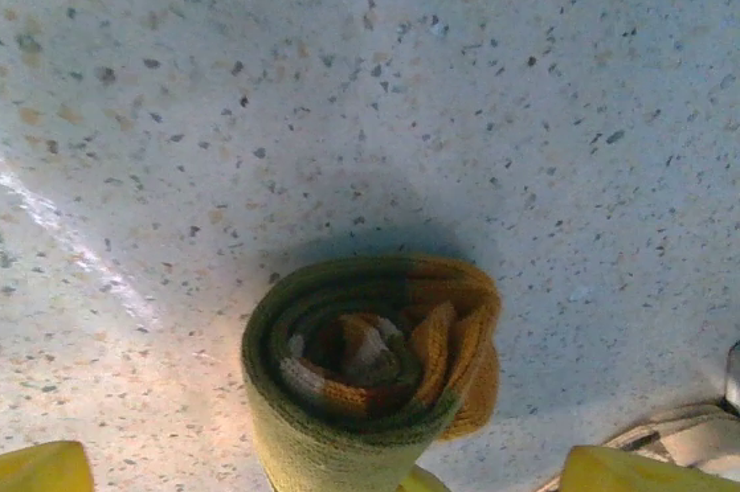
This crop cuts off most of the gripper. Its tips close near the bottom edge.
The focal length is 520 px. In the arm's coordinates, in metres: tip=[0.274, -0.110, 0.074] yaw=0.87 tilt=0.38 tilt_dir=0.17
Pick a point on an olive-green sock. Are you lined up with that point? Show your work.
Olive-green sock: pixel (356, 389)
Where the gripper would land: (253, 258)
Gap right in the picture ≈ 0.015 m
Gap up in the picture ≈ -0.011 m
Picture right, in the arm's axes = (cos(yaw), sin(yaw)) = (cos(0.87), sin(0.87)) = (0.645, 0.764)
Picture up, in the arm's axes = (-sin(yaw), cos(yaw)) = (-0.764, 0.645)
Move = gap right * picture right + gap up * picture up = 0.015 * (0.645, 0.764) + (-0.011) * (-0.764, 0.645) = (0.018, 0.004) m
Goal = tip + move = (0.274, -0.110) + (0.018, 0.004) = (0.292, -0.106) m
Distance to move = sqrt(0.018^2 + 0.004^2) = 0.018 m
Lined up (within 0.02 m)? 0.018 < 0.02, so yes
